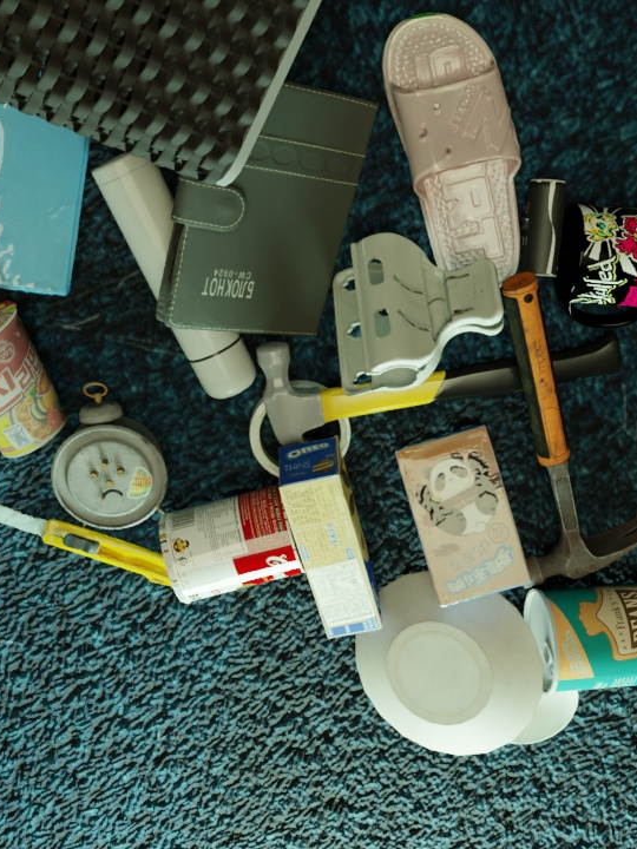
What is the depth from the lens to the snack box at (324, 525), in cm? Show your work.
Edges: (300, 443), (353, 635)
Actual size across the line of sight ≈ 18.2 cm
Size in the image = sqrt((353 - 300)^2 + (635 - 443)^2) = 199 px
Focal length ≈ 1080 px
Distance = focal length * actual size / size in the image = 1080 * 18.2 / 199 = 98.8 cm
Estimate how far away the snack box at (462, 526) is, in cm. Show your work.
Edges: (439, 437), (485, 595)
Actual size across the line of sight ≈ 15.1 cm
Size in the image = sqrt((485 - 439)^2 + (595 - 437)^2) = 165 px
Distance = focal length * actual size / size in the image = 1080 * 15.1 / 165 = 98.8 cm
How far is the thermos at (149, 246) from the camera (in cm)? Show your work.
Edges: (118, 156), (238, 395)
Actual size across the line of sight ≈ 23.0 cm
Size in the image = sqrt((238 - 118)^2 + (395 - 156)^2) = 267 px
Distance = focal length * actual size / size in the image = 1080 * 23.0 / 267 = 93.0 cm
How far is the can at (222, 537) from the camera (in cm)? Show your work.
Edges: (164, 562), (288, 530)
Actual size across the line of sight ≈ 11.9 cm
Size in the image = sqrt((288 - 164)^2 + (562 - 530)^2) = 128 px
Distance = focal length * actual size / size in the image = 1080 * 11.9 / 128 = 100.4 cm
